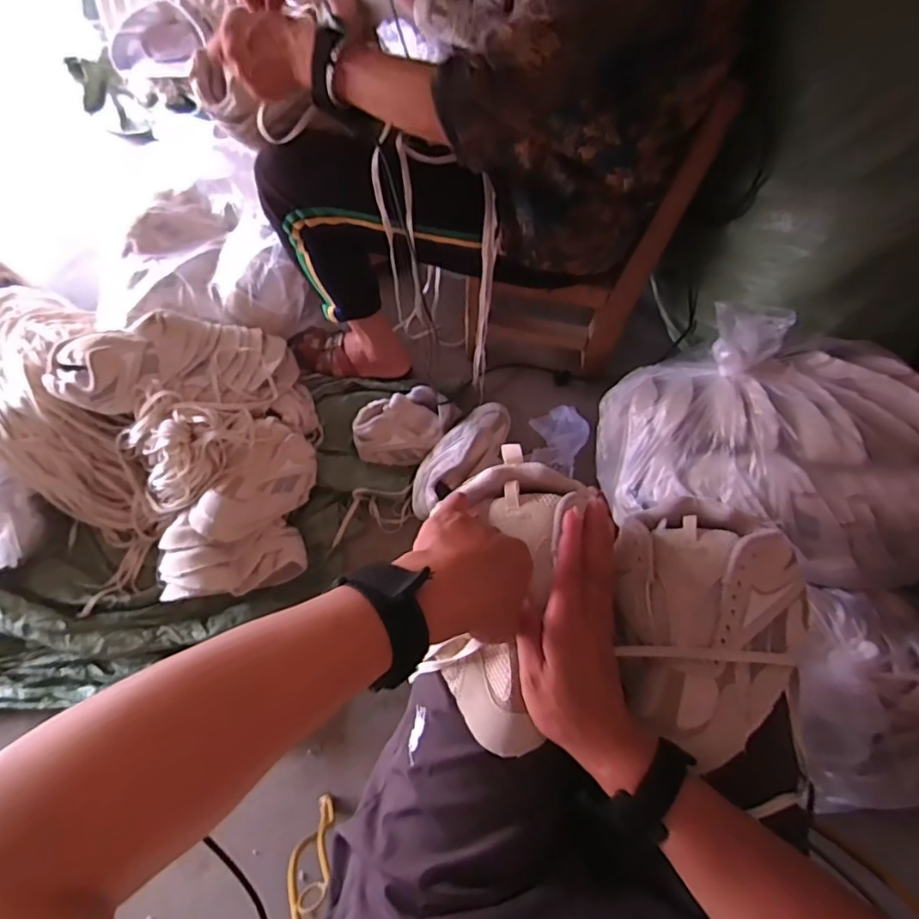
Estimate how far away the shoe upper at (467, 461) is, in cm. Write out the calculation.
Opposite edges: (411, 501), (509, 415)
Physical size ≈ 24.4 cm
Size in the image = √((509 - 411)² + (501 - 415)²) = 130 px
Focal length ≈ 560 px
Depth = focal length · physical size / size in the image = 560 · 24.4 / 130 = 105.1 cm
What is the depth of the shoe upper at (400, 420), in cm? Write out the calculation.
Opposite edges: (353, 420), (458, 420)
Physical size ≈ 20.2 cm
Size in the image = 458 - 353 = 105 px
Depth = focal length · physical size / size in the image = 560 · 20.2 / 105 = 107.7 cm
